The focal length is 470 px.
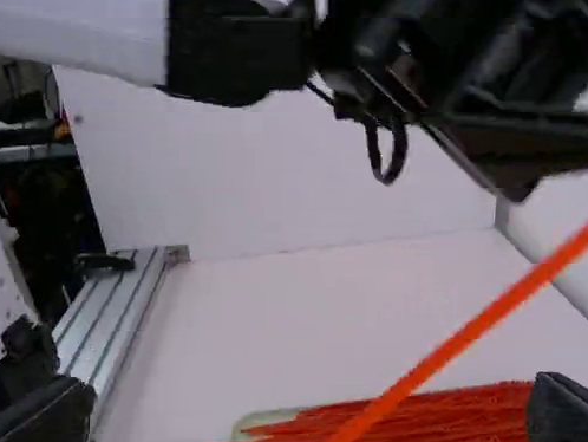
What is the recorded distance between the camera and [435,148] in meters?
0.85

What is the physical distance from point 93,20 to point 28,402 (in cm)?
22.3

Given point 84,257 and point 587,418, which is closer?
point 587,418

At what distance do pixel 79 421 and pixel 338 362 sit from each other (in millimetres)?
558

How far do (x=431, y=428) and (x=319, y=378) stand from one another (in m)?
0.16

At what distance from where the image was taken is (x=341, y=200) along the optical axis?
88.4cm

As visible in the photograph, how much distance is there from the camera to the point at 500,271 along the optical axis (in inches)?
30.74

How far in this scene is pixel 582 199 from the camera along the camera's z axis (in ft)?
2.21

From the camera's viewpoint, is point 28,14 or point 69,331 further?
point 69,331

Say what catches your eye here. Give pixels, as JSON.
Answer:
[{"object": "strap", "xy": [472, 325]}]

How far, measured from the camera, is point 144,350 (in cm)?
68.5

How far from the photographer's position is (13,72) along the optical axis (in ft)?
5.57

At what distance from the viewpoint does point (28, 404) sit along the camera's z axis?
79mm

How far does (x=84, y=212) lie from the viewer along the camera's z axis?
5.882 ft

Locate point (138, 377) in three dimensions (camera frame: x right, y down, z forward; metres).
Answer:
(-0.212, 0.214, 0.633)

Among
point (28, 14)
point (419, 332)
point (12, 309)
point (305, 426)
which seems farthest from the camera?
point (419, 332)

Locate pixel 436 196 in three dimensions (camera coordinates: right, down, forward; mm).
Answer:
(276, -47, 890)

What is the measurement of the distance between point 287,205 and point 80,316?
1.309 ft
